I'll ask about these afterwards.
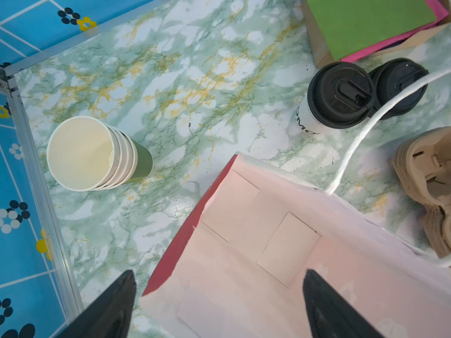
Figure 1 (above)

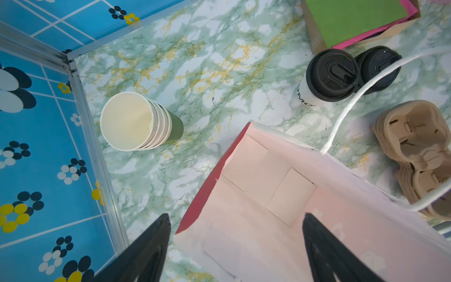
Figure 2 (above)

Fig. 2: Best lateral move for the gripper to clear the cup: right.
